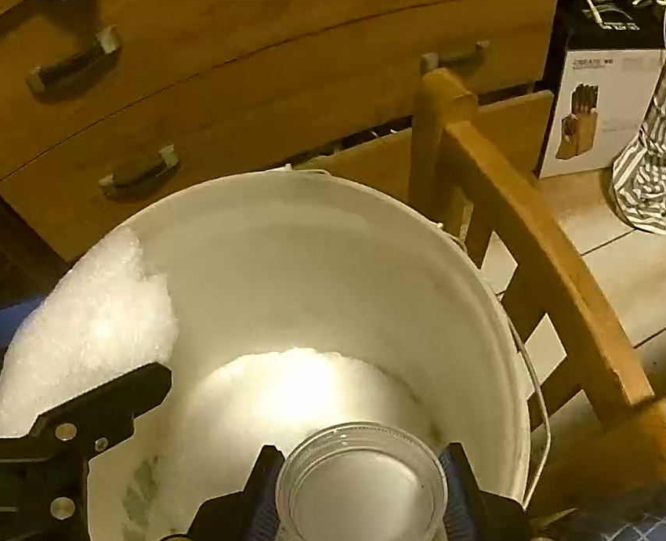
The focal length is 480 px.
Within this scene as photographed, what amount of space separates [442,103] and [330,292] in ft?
0.427

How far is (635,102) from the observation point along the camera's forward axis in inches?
27.35

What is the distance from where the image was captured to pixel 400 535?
0.108 m

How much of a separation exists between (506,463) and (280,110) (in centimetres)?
50.3

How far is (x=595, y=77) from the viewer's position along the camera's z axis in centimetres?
64.7

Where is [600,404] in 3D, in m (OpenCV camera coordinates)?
(0.118, 0.056, 0.183)

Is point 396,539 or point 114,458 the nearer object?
point 396,539

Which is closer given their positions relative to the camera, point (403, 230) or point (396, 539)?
point (396, 539)

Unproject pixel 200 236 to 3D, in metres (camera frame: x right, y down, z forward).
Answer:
(-0.071, -0.019, 0.254)

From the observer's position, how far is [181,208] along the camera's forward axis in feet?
0.779

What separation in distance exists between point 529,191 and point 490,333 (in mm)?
86

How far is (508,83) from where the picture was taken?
65.3 centimetres

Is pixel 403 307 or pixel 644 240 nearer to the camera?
pixel 403 307

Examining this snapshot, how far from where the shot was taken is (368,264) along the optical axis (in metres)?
0.256

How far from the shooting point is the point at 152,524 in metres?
0.271

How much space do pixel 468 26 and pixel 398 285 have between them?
460 mm

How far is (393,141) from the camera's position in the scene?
25.89 inches
